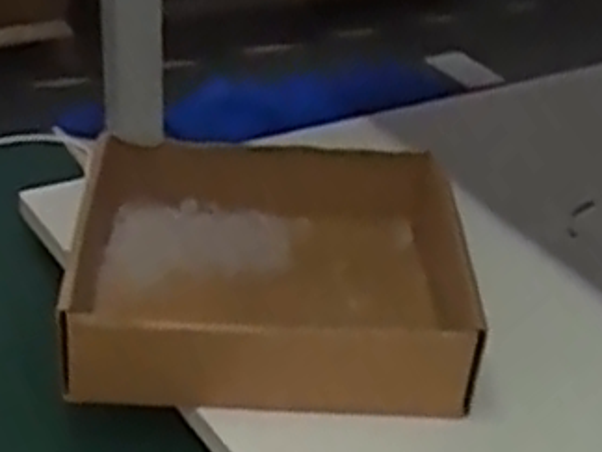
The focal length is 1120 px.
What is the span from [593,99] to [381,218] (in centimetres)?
31.5

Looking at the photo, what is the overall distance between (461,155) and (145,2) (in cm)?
33.2

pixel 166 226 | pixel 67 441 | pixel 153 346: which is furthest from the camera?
pixel 67 441

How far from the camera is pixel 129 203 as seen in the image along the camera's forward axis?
0.67 metres

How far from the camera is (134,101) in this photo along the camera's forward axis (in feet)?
2.40

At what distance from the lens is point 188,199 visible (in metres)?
0.68

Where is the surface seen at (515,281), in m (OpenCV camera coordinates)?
(0.193, 0.051, 1.011)

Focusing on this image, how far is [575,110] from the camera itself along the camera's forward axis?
36.47 inches

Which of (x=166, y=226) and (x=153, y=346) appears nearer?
(x=153, y=346)

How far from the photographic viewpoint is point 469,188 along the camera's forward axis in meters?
0.94

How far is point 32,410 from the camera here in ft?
2.79

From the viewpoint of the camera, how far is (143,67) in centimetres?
71.2

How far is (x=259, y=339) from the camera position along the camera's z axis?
0.54m

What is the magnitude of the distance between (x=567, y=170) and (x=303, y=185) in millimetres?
359

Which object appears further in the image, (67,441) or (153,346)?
(67,441)

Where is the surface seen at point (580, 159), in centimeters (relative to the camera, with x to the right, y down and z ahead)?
(24.0, -5.7, 97.0)

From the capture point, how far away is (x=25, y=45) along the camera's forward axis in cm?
245.0

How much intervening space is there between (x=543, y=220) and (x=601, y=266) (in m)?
0.08

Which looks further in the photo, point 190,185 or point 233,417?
point 190,185

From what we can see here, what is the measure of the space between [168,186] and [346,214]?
4.38 inches

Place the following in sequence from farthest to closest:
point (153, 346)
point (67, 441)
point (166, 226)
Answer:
point (67, 441), point (166, 226), point (153, 346)

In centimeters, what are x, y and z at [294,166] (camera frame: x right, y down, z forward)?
(-0.4, -3.6, 69.0)

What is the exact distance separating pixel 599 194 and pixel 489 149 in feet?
0.45
